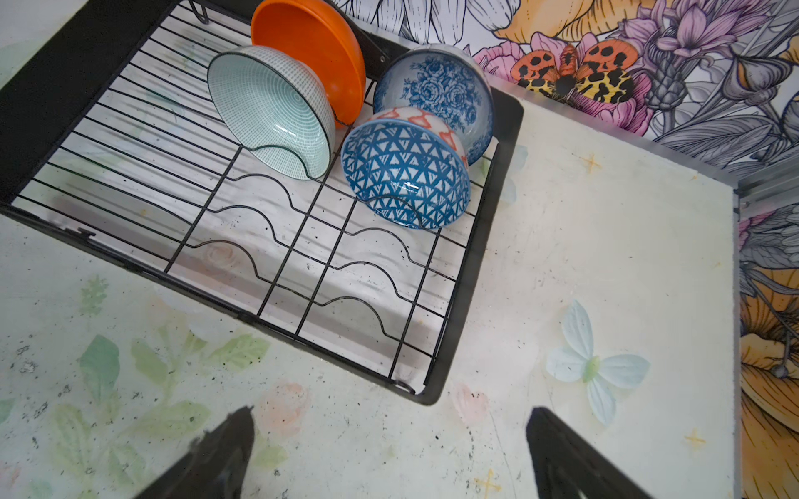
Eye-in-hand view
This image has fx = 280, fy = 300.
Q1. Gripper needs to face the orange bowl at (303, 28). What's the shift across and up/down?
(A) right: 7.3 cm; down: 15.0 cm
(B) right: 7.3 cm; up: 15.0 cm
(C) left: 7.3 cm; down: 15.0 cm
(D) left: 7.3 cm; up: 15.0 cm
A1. D

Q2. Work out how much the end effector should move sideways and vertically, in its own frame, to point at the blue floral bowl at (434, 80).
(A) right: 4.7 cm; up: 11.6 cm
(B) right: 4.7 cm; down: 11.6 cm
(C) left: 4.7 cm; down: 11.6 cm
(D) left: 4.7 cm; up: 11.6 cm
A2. A

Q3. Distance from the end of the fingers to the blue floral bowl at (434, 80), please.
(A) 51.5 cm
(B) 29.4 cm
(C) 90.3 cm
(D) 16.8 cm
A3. B

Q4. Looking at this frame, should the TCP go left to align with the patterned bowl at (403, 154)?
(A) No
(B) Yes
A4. A

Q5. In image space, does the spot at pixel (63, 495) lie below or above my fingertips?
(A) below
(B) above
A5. A

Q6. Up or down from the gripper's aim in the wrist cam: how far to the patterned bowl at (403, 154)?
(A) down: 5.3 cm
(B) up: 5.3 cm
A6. B

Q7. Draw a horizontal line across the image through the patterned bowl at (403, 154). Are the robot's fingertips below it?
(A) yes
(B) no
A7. A

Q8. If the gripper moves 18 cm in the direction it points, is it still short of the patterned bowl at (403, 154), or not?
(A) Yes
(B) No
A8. A

